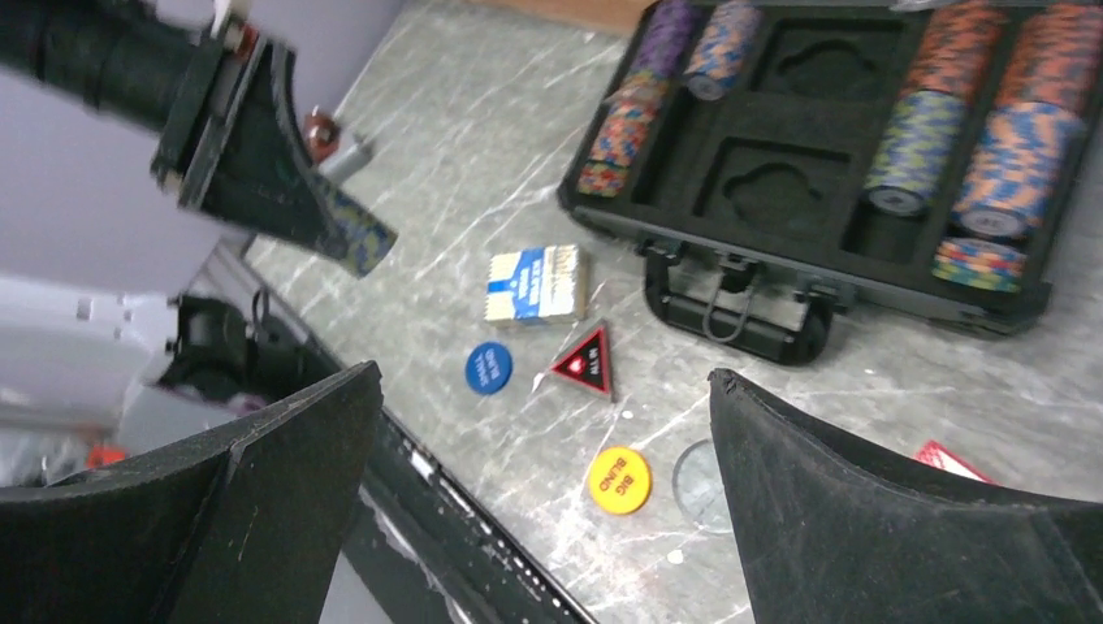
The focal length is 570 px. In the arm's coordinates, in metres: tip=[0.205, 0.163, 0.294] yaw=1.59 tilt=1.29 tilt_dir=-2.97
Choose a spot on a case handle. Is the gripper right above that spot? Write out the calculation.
Case handle: pixel (736, 330)
Going straight down, the gripper lands at: (750, 474)
Error right in the picture ≈ 0.007 m, ignoring height (the point only appears left of the landing spot because of the viewpoint)
Error up in the picture ≈ 0.094 m
Picture right, in the arm's axes = (cos(yaw), sin(yaw)) = (cos(1.59), sin(1.59)) = (-0.019, 1.000)
Picture up, in the arm's axes = (-sin(yaw), cos(yaw)) = (-1.000, -0.019)
Move = error right * picture right + error up * picture up = 0.007 * (-0.019, 1.000) + 0.094 * (-1.000, -0.019) = (-0.094, 0.005) m
Target = tip + move = (0.205, 0.163) + (-0.094, 0.005) = (0.111, 0.168) m
Length of the move = sqrt((-0.094)^2 + 0.005^2) = 0.094 m
Lined up (within 0.02 m)? 0.094 >= 0.02, so no
